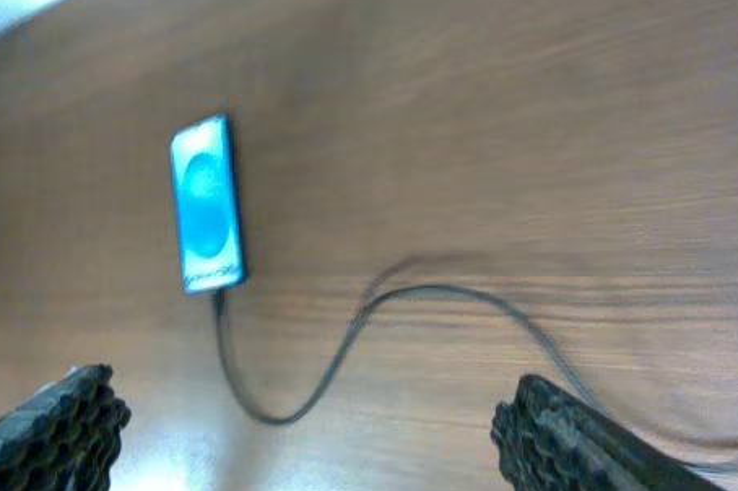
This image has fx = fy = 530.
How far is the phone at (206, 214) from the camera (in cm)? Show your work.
Real size ≈ 16.1 cm
Edge pixels: (197, 123), (215, 288)
Size in the image = √((215 - 197)² + (288 - 123)²) = 166 px
Distance = focal length · real size / size in the image = 530 · 16.1 / 166 = 51.4 cm
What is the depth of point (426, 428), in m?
0.378
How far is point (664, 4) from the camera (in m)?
0.324
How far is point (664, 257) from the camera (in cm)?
31.1
